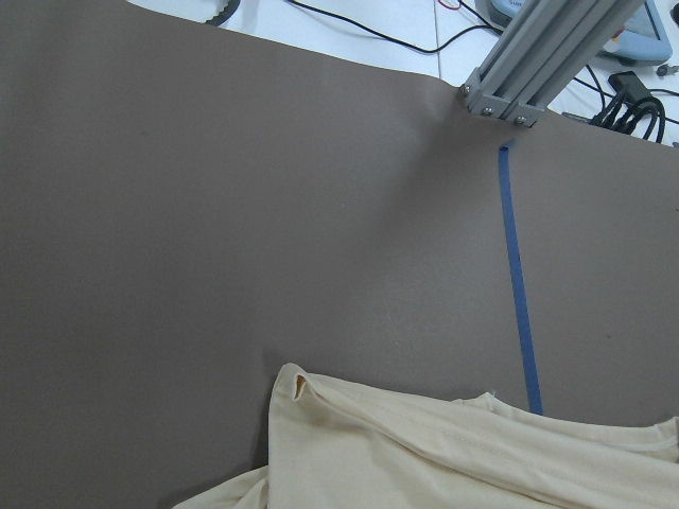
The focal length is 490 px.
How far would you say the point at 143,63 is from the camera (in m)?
0.350

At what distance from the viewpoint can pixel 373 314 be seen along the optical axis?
0.317 meters

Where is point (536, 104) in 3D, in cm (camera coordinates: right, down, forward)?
(16.3, -12.7, 41.0)

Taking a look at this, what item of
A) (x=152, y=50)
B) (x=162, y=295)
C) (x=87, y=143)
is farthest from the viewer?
(x=152, y=50)

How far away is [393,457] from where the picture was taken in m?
0.279

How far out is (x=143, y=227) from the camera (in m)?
0.298

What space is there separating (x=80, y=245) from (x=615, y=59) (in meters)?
0.731

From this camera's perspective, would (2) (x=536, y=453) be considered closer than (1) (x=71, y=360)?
No

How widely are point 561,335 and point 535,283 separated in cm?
4.1

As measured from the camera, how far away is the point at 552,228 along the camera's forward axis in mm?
395

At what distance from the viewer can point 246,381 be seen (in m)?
0.277

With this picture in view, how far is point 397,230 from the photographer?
0.351 metres

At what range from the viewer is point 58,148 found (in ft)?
0.998

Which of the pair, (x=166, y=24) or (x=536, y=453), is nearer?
(x=536, y=453)

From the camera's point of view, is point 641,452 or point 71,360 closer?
point 71,360

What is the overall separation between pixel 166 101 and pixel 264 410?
22.0 centimetres

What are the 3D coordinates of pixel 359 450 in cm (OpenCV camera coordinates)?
(1.1, 10.8, 27.5)

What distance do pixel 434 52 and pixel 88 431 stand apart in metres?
0.552

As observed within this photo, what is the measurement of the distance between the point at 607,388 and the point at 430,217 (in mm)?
172

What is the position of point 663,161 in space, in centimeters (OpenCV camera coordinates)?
(31.3, -9.3, 47.5)

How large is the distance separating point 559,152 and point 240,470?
36.7 cm

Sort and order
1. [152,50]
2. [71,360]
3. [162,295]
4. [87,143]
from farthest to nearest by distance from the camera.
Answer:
[152,50] > [87,143] > [162,295] > [71,360]

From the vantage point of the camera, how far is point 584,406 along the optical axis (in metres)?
0.332
